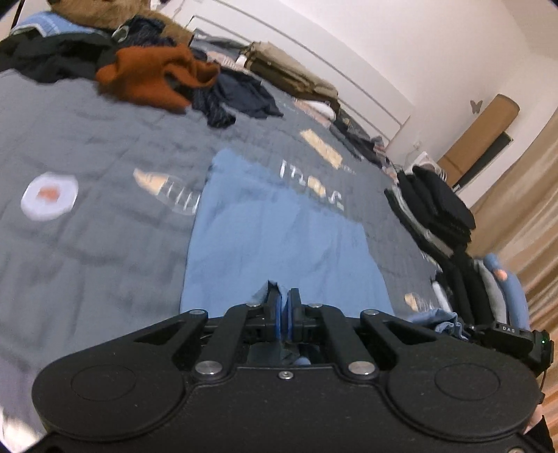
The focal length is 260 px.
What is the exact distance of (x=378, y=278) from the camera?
18.82 inches

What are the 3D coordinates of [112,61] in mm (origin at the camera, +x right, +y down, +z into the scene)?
(-351, -341, 353)

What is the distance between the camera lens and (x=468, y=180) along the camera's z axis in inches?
67.77

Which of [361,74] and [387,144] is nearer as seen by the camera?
[361,74]

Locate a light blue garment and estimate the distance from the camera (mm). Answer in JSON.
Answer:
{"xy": [275, 236], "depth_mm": 361}

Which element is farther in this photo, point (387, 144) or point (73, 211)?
point (387, 144)

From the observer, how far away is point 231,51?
1.27m

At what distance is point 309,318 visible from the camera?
0.354 ft

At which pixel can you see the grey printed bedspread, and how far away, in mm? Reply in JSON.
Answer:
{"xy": [87, 145], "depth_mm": 262}

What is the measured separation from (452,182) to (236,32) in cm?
195.6

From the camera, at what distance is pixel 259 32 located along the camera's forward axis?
4.346 ft

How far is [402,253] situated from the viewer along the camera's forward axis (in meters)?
0.68

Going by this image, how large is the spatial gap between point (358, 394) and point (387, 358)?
0.89 inches

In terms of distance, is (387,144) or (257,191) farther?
(387,144)

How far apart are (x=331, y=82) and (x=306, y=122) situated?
0.77m

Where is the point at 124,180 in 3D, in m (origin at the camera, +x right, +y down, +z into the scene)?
(-0.199, -0.061, 0.272)

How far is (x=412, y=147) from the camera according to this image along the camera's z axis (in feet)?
6.40

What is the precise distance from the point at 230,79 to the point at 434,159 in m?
1.95

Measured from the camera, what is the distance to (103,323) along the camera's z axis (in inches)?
6.56
